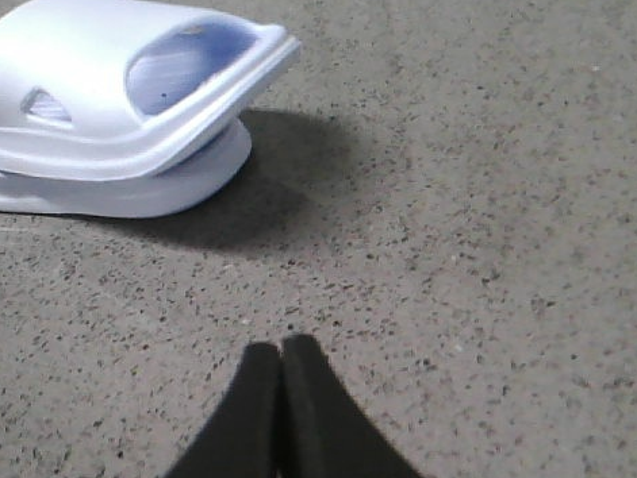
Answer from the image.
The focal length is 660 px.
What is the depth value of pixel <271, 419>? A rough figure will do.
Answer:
Around 9 cm.
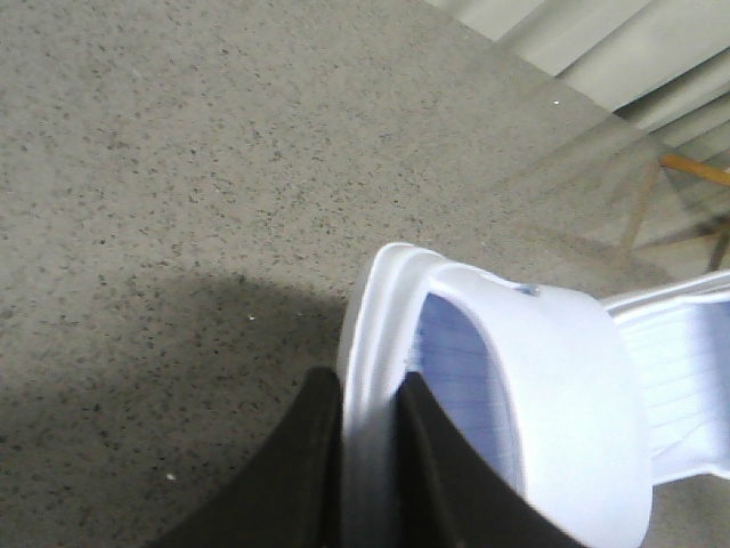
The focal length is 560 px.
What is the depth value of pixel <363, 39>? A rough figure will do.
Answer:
Around 42 cm.
